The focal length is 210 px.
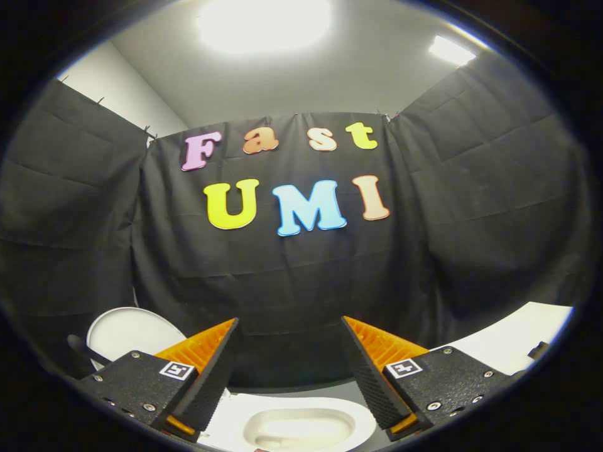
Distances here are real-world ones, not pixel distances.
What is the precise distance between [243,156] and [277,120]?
1.554 ft

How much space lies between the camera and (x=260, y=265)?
1.000 m

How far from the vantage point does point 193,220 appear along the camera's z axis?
105.1cm

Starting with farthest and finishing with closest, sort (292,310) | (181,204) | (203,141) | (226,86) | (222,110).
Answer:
1. (222,110)
2. (226,86)
3. (203,141)
4. (181,204)
5. (292,310)

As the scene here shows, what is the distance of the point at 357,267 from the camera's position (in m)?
1.033

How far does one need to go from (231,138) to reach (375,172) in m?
1.043

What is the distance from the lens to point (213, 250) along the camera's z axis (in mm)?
1008

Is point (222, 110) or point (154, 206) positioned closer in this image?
point (154, 206)

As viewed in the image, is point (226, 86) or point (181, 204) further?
point (226, 86)

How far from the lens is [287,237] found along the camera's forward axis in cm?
105.9

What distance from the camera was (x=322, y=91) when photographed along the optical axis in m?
2.237

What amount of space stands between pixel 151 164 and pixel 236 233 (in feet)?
3.001

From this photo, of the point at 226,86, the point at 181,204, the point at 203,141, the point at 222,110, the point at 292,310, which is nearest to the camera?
the point at 292,310

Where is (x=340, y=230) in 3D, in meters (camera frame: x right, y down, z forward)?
(0.212, 0.028, 1.095)

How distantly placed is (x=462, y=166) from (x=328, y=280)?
1034 millimetres

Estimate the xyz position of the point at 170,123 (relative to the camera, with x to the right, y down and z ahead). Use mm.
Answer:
(-1924, -1784, 2237)

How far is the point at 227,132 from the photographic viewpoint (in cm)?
132.7

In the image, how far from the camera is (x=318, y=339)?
0.906 meters

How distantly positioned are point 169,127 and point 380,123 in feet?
9.115

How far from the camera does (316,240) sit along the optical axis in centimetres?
106.0

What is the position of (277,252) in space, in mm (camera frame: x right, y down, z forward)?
(-119, 151, 1028)

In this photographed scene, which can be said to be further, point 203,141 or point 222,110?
point 222,110

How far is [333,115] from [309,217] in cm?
106.3
